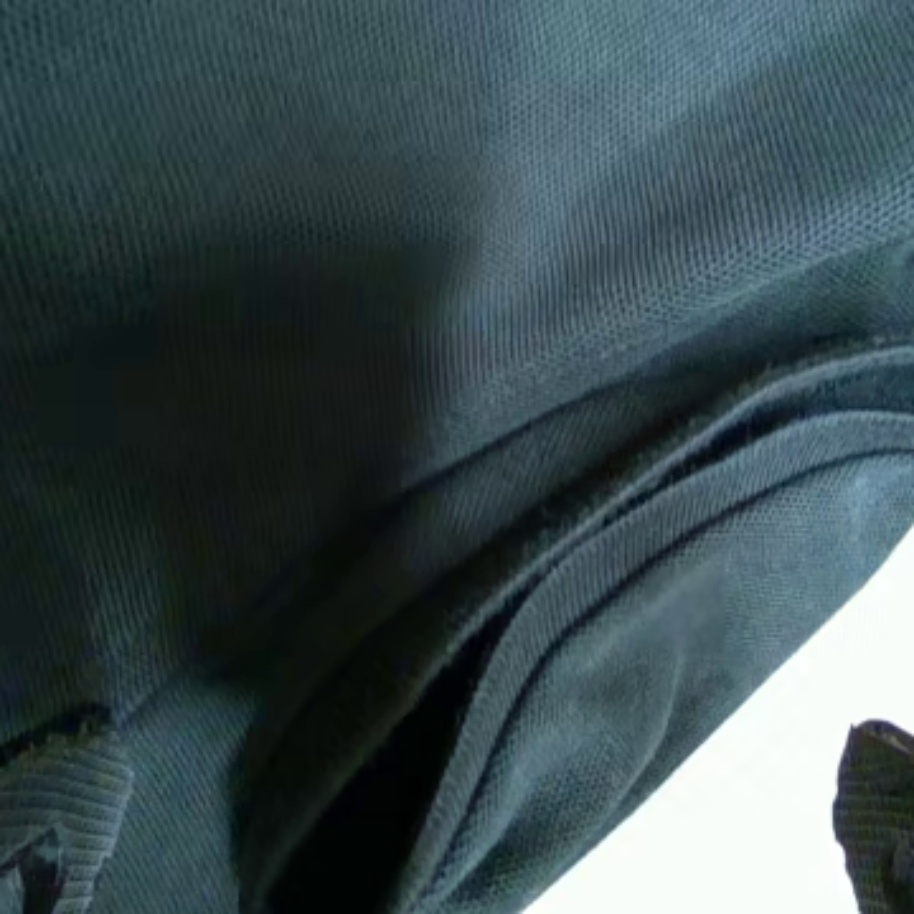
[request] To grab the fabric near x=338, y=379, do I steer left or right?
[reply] left
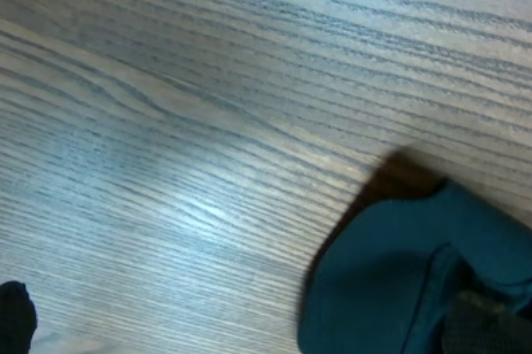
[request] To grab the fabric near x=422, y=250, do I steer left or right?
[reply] right
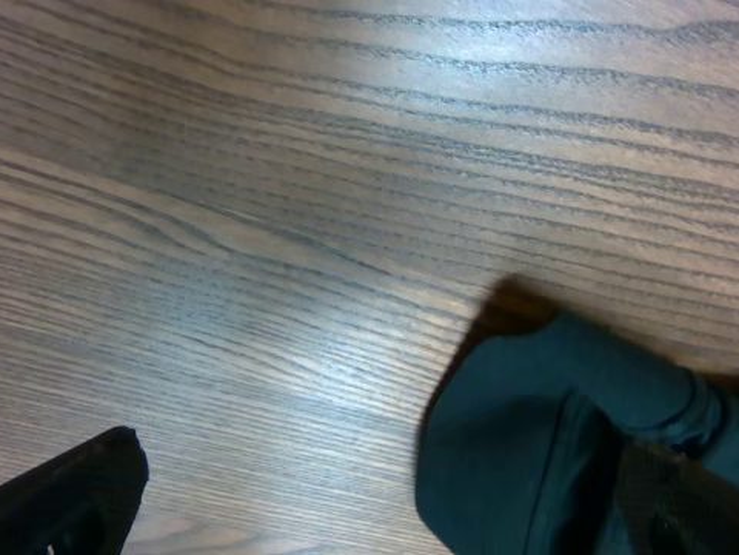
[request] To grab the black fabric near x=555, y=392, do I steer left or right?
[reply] right
